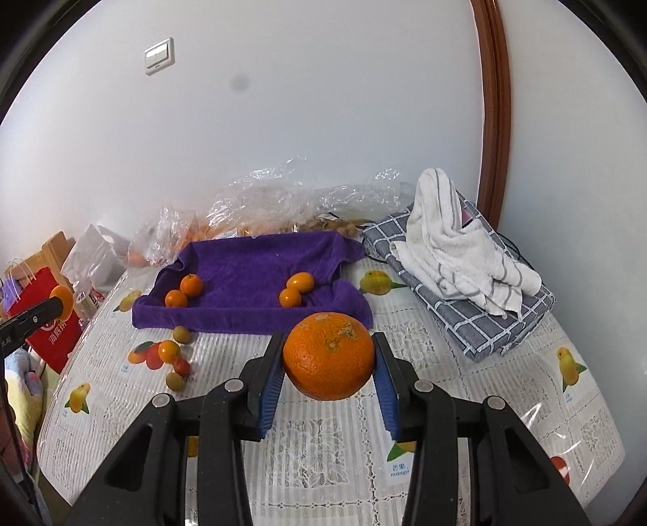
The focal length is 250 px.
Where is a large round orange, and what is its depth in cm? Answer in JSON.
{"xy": [328, 356], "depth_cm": 9.2}
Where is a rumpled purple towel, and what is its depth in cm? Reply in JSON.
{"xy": [259, 267], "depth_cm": 44.7}
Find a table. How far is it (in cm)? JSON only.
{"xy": [495, 375], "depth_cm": 23.5}
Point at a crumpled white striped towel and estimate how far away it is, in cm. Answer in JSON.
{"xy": [457, 243], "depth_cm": 31.2}
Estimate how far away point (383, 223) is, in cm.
46.2
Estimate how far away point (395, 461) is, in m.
0.179
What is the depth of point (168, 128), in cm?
43.6
